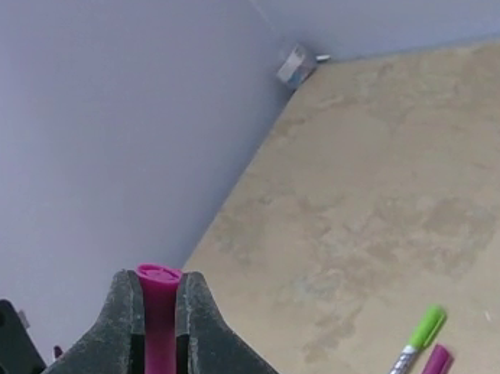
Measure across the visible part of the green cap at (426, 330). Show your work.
Actual size ≈ 4.1 cm
Endpoints: (417, 347), (442, 306)
Size in pixels = √((442 − 417)² + (347 − 306)²) = 48 px
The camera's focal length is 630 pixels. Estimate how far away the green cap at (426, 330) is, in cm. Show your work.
Distance from the camera = focal length × actual size / size in pixels = 630 × 4.1 / 48 = 53.8 cm
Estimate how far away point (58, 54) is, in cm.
77.7
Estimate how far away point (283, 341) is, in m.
0.638
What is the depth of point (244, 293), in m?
0.727
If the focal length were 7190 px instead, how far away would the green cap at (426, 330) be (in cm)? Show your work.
Distance from the camera = focal length × actual size / size in pixels = 7190 × 4.1 / 48 = 614.1 cm
